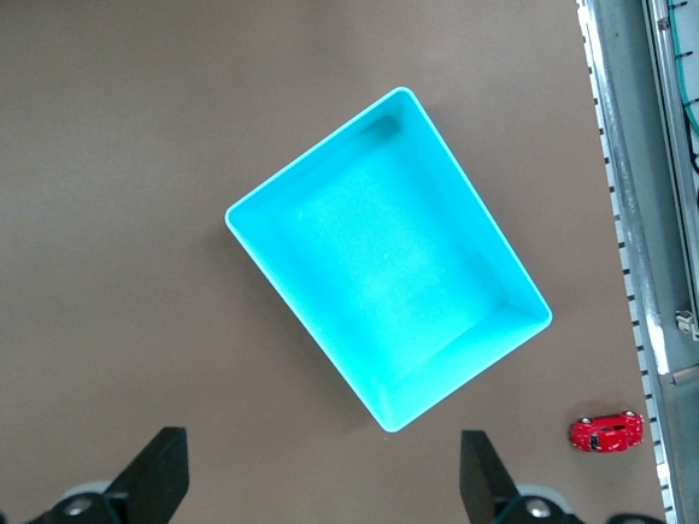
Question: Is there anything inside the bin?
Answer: No, the bin is empty.

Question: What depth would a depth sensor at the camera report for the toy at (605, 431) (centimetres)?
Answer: 64.6 cm

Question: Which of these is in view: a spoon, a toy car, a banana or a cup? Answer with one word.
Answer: Car

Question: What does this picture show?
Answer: An empty bright blue bin sits on a brown surface with a small red toy car to its lower right, a metal frame along the right side and dark gripper fingers at the bottom edge.

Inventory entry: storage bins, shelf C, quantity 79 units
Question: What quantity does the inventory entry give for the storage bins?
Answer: 79 units

